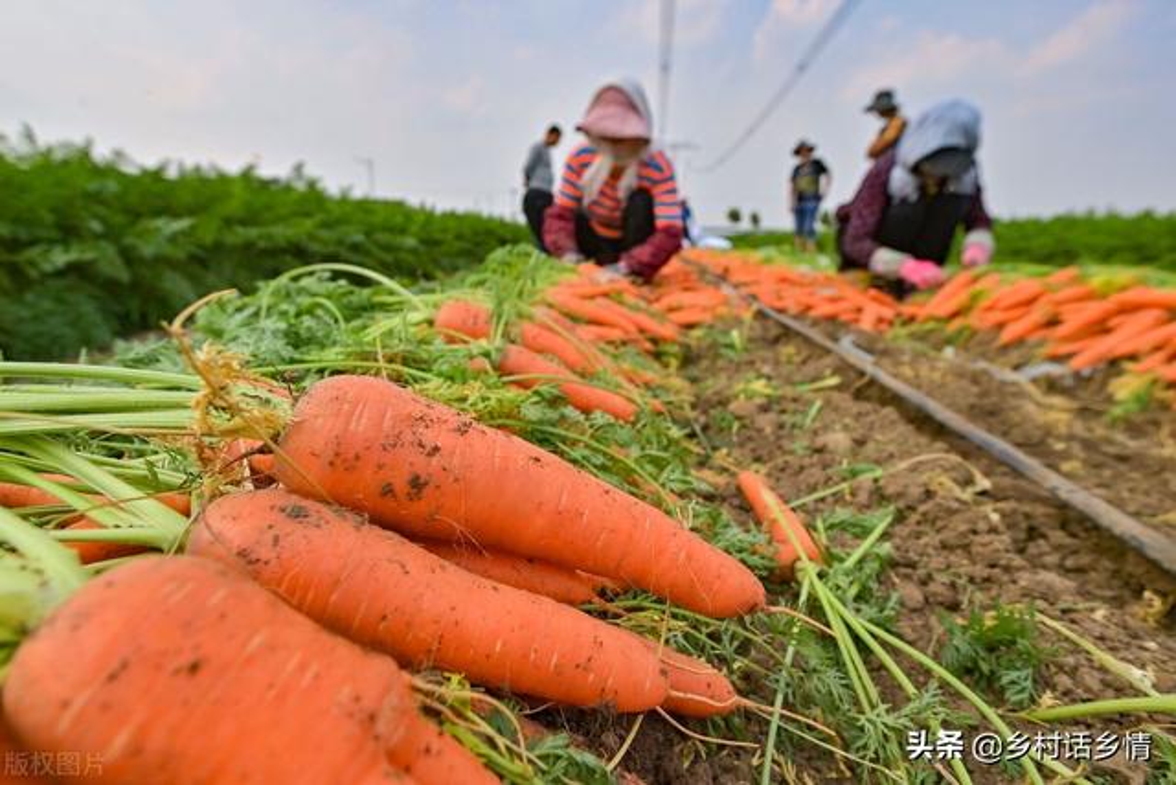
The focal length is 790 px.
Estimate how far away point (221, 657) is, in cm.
93.6
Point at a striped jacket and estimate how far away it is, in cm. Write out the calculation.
Pixel: (614, 210)
Opposite edges: (552, 204), (682, 221)
Size in pixels = √((682 - 552)² + (221 - 204)²) = 131 px
Actual size ≈ 56.8 cm
Distance from the camera = focal length · actual size / size in pixels = 790 · 56.8 / 131 = 342.5 cm
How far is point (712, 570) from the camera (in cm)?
127.4
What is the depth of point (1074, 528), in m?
1.684
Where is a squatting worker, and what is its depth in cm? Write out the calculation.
Pixel: (616, 190)
Opposite edges: (616, 273), (620, 79)
Size in pixels = √((620 - 616)² + (273 - 79)²) = 194 px
Actual size ≈ 84.1 cm
Distance from the camera = focal length · actual size / size in pixels = 790 · 84.1 / 194 = 342.5 cm
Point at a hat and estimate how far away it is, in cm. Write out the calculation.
Pixel: (614, 116)
Opposite edges: (588, 107), (649, 127)
Size in pixels = √((649 - 588)² + (127 - 107)²) = 64 px
Actual size ≈ 25.3 cm
Distance from the camera = focal length · actual size / size in pixels = 790 · 25.3 / 64 = 312.3 cm
